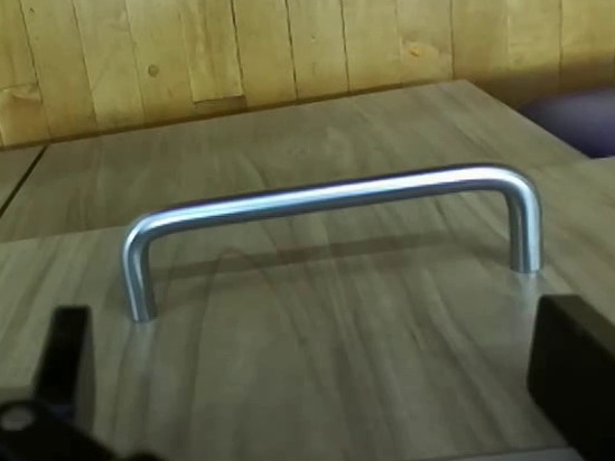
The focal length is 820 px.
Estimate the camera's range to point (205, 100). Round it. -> 92 cm
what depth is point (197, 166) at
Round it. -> 70 cm
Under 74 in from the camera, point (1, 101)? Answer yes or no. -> yes
